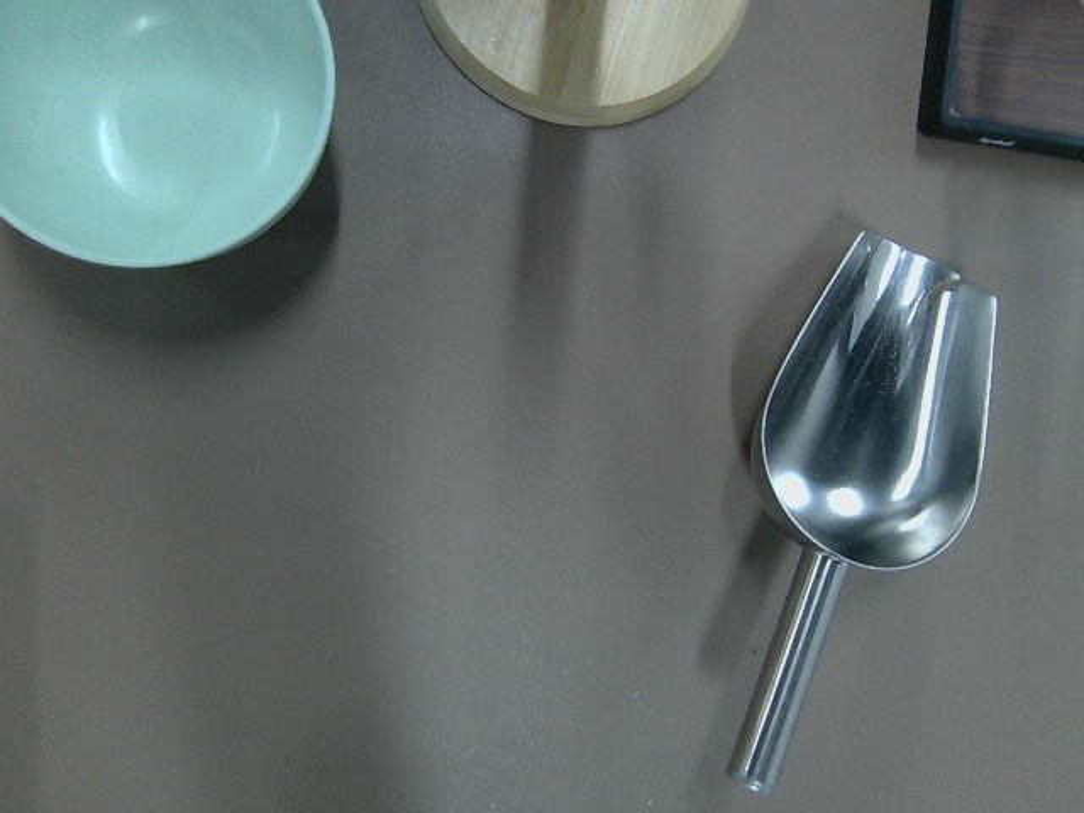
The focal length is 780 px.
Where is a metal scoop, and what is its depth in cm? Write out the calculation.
Location: (871, 427)
Endpoints: (731, 758), (951, 272)
Size in pixels = √((951 - 731)² + (758 - 272)²) = 533 px
Physical size ≈ 22.9 cm
Distance = focal length · physical size / size in pixels = 780 · 22.9 / 533 = 33.5 cm
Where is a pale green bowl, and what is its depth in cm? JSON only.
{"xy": [166, 122], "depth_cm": 32.0}
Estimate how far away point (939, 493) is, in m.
0.33
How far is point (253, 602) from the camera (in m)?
0.33
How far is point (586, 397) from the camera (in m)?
0.34
